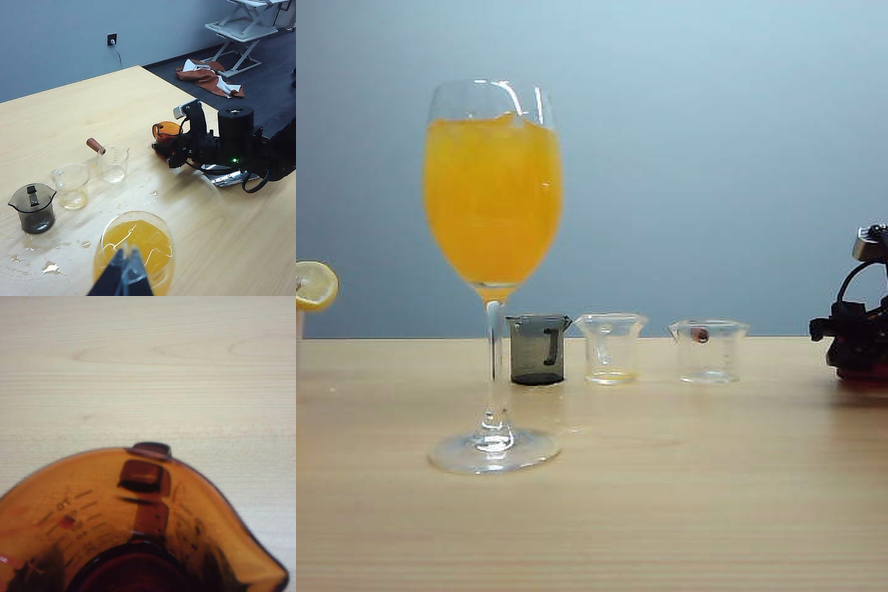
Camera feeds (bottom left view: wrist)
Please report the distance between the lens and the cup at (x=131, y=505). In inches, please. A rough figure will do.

Around 4 inches.

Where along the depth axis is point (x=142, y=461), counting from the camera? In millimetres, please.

I'd estimate 86 millimetres.

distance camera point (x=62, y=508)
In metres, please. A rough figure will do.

Maybe 0.08 metres.

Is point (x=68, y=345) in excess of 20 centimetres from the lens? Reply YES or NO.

YES.

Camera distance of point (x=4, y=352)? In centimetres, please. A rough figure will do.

That's 26 centimetres.

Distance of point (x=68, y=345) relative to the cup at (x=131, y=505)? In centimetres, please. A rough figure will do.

21 centimetres or so.

